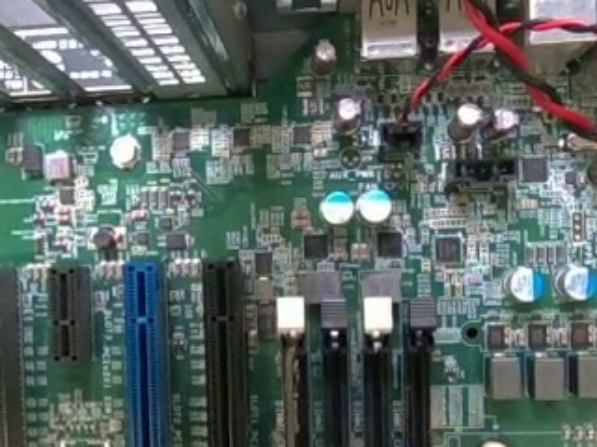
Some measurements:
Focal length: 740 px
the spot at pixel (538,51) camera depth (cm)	17.0
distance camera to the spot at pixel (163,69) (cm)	17.0
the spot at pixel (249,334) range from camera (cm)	19.1
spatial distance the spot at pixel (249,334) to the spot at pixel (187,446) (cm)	3.4
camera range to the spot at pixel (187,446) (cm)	19.0
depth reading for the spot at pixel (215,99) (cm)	19.5
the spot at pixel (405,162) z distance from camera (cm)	19.2
